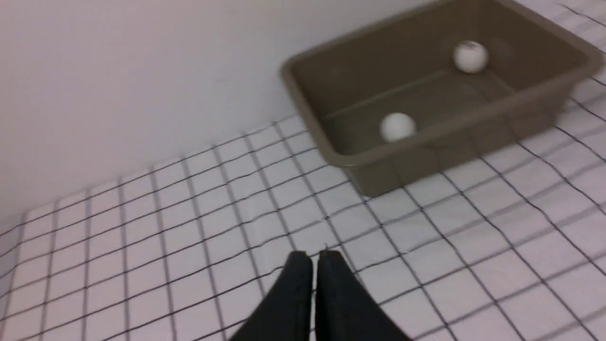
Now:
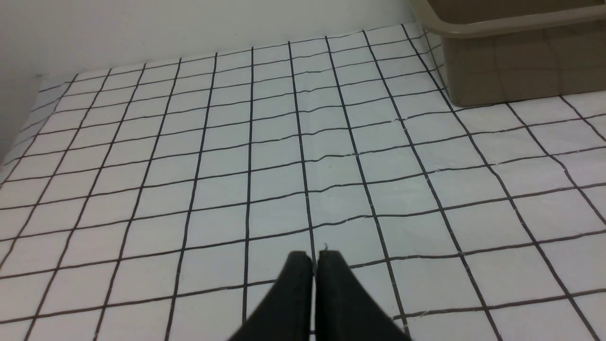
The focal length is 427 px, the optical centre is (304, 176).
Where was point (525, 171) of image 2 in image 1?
[427, 255]
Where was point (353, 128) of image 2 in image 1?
[289, 235]
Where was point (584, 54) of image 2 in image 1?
[452, 148]
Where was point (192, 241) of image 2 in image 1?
out of view
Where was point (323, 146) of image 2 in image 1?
[269, 260]
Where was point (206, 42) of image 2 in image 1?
[138, 161]
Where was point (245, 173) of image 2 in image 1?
[209, 304]
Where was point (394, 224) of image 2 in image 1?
hidden
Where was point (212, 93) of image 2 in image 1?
[157, 217]
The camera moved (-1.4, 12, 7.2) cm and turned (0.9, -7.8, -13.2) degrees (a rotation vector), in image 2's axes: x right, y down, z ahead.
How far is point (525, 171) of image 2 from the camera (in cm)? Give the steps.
Match in image 1: (427, 255)
Lens distortion: small
Without the rotation = (427, 255) rotated by (-0.9, 7.8, 13.2) degrees = (469, 300)
Parallax in y = 300 - 171 = 129 px
Pixels from centre = 300 - 176 = 124 px
Depth = (focal length × move down - pixels from centre × move ahead) / parallax = (427 × 12 - 124 × 7.2) / 129 = (5124 - 892.8) / 129 = 4231.2 / 129 = 32.8 cm
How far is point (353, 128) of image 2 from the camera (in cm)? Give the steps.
Match in image 1: (289, 235)
Lens distortion: small
Without the rotation = (289, 235) rotated by (-0.9, 7.8, 13.2) degrees = (333, 244)
Parallax in y = 244 - 128 = 116 px
Pixels from centre = 244 - 176 = 68 px
Depth = (focal length × move down - pixels from centre × move ahead) / parallax = (427 × 12 - 68 × 7.2) / 116 = (5124 - 489.6) / 116 = 4634.4 / 116 = 40.0 cm
